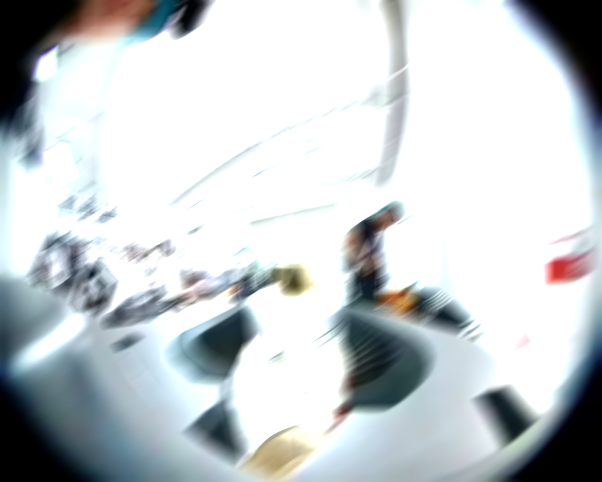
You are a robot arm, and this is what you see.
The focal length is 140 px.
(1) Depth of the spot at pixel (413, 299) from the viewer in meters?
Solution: 1.50
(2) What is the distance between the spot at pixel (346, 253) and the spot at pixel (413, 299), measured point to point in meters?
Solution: 1.35
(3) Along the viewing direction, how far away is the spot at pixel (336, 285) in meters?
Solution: 3.21
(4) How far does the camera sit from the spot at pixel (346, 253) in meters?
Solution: 1.21
